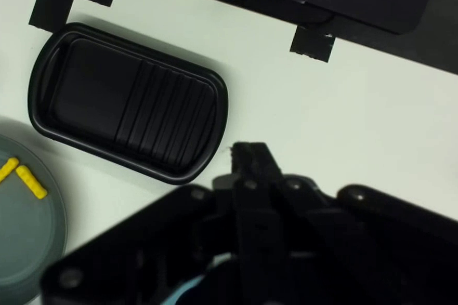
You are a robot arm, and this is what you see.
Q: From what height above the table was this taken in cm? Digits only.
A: 50.5
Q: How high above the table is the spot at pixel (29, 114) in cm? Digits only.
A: 2.6
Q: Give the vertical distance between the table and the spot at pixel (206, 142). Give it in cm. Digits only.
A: 1.6
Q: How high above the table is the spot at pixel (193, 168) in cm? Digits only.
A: 2.3
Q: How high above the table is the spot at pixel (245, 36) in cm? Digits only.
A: 0.0
